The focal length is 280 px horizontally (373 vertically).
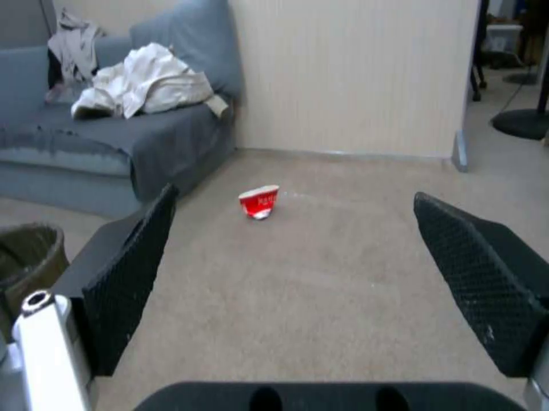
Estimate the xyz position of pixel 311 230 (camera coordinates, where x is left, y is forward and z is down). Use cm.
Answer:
(-12.5, 100.2, 6.2)

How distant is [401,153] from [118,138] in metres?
1.294

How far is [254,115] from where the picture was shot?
5.412 ft

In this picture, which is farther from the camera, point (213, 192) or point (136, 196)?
point (213, 192)

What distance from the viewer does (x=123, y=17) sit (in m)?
1.732

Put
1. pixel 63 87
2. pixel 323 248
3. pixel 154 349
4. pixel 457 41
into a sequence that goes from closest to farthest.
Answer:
pixel 154 349 → pixel 323 248 → pixel 457 41 → pixel 63 87

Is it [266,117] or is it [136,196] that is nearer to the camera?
[136,196]

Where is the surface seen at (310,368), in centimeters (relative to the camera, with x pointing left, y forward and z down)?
(-7.2, 59.8, 25.7)

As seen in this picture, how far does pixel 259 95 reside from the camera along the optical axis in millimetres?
1600

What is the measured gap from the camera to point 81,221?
1236mm

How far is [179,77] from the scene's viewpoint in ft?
4.199

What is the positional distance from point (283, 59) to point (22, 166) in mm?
1366

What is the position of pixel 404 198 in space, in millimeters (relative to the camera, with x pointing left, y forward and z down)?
(-506, 1111, -28)

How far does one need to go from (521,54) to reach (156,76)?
3824 mm

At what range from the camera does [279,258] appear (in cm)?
89.9

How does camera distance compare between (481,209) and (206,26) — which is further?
(206,26)

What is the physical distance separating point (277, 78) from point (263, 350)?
1.180m

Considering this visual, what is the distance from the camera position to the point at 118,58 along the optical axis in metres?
1.653

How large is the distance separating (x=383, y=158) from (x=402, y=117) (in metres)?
0.175

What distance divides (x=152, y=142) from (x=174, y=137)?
11.6 cm

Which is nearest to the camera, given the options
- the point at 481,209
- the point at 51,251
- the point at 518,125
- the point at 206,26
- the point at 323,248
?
the point at 51,251

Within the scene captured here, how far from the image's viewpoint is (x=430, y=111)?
132.6cm

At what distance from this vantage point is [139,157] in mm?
1015
